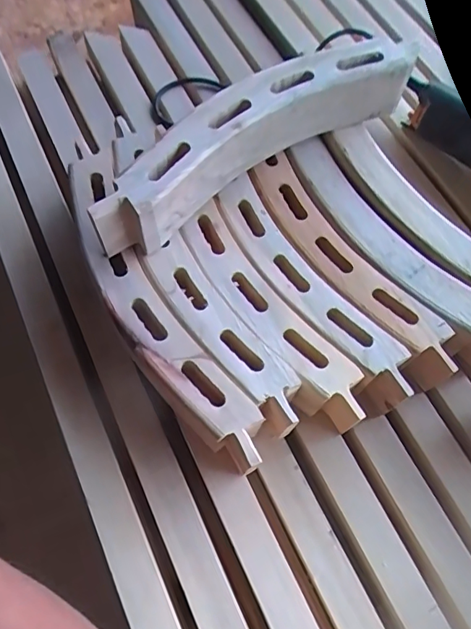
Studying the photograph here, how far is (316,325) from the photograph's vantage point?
16.45 inches

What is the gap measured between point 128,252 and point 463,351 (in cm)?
32.0

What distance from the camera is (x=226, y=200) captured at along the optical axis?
1.516 feet

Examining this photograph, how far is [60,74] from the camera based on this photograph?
2.022ft

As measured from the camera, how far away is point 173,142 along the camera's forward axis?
393 millimetres

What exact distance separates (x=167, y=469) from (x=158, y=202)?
22.3 cm

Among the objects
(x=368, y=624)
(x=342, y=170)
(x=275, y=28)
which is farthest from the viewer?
(x=275, y=28)

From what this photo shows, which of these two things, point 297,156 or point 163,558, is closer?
point 163,558

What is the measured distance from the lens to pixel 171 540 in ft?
1.322

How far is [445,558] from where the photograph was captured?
1.395 ft

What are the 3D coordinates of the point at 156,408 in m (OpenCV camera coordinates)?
(-0.071, 0.084, 0.438)

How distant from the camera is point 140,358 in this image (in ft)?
1.291

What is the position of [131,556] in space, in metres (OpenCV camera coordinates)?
(-0.083, 0.193, 0.394)

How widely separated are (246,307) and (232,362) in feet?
0.189

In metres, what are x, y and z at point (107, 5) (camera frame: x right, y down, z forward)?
(-0.491, -1.182, 1.887)

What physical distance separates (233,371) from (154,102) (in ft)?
1.176

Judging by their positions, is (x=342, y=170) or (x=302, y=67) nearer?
(x=302, y=67)

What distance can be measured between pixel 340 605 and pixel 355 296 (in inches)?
9.92

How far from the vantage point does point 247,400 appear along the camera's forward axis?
1.241 feet

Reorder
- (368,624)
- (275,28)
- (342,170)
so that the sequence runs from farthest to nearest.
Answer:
(275,28), (342,170), (368,624)

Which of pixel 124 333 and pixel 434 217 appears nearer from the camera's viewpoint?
pixel 124 333

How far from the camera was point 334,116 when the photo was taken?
0.472 meters

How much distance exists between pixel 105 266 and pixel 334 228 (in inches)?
8.27
